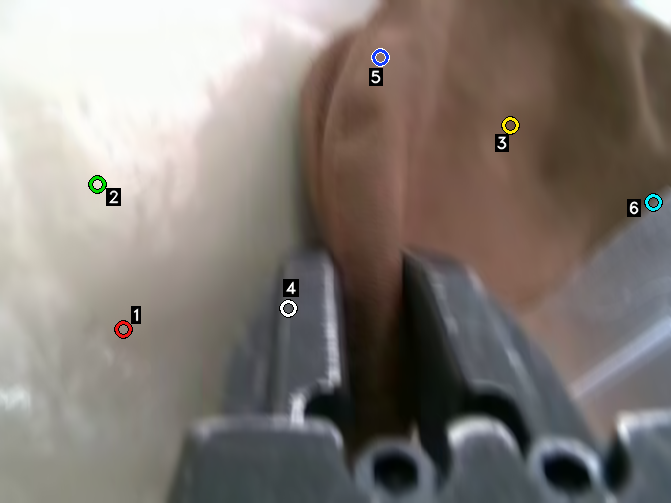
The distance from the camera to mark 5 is 9.9 cm.
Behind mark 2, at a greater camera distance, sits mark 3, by 4.6 cm.
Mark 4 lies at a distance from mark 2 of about 4.1 cm.
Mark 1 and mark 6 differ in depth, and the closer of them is mark 1.
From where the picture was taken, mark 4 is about 7.1 cm away.
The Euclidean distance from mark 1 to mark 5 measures 6.5 cm.
